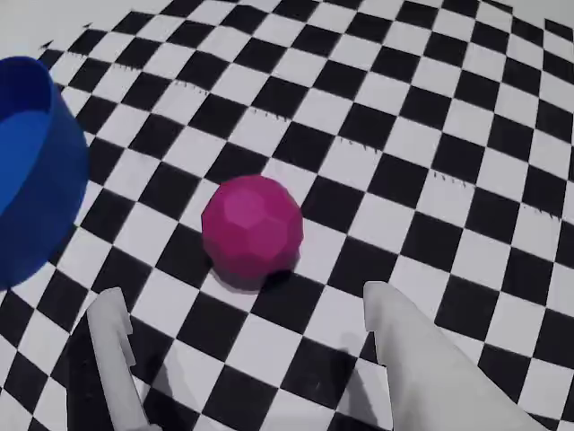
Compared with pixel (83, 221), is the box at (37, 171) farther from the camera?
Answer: No
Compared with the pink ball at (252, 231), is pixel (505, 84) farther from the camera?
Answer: Yes
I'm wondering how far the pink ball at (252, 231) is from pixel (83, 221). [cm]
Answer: Around 8.4 centimetres, point to point.
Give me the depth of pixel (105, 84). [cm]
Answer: Somewhere near 21.2 centimetres.
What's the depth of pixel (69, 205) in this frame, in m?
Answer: It's 0.174 metres away.
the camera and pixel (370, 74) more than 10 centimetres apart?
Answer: Yes
